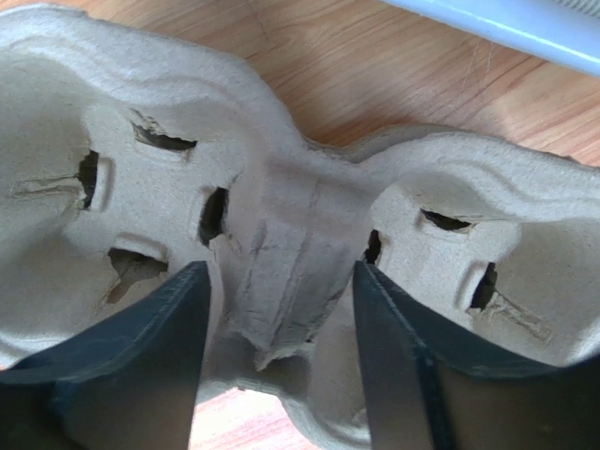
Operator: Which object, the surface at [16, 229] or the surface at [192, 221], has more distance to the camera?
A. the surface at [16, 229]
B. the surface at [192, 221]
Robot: B
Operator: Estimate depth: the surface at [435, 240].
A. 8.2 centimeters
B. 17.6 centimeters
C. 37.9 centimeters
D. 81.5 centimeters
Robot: B
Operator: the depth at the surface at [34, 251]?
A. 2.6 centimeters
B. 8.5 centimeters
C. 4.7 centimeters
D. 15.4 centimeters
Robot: D
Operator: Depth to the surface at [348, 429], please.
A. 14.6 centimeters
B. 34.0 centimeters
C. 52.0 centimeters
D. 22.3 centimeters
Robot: A
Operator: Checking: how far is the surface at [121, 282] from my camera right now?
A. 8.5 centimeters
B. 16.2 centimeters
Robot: B
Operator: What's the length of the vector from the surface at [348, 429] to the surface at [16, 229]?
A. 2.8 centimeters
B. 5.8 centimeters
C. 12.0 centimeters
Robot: C
